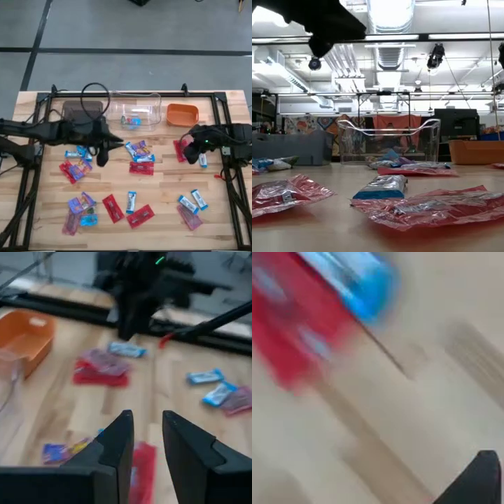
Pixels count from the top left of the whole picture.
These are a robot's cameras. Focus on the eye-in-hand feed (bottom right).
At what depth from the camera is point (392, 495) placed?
0.758 feet

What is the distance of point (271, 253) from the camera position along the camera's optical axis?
288mm

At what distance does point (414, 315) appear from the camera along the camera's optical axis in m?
0.238

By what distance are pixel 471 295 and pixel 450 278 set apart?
0.051 feet

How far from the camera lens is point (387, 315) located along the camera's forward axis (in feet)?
0.809

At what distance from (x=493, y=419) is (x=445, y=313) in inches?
2.42

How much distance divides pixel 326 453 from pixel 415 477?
0.056 m

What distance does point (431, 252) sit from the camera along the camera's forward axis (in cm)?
23.8

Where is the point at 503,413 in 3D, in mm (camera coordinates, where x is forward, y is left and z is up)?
(206, -60, -17)

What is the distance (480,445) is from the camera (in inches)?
8.25

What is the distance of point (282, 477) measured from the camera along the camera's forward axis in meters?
0.269

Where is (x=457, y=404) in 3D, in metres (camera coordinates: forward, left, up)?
(0.219, -0.040, -0.013)

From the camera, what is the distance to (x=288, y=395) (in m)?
0.274

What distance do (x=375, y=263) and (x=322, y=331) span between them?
4.9 cm

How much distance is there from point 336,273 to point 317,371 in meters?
0.056

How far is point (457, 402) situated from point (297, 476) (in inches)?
4.13

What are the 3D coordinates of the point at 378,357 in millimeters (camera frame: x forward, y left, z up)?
(247, -1, 11)

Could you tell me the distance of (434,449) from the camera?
0.222 metres
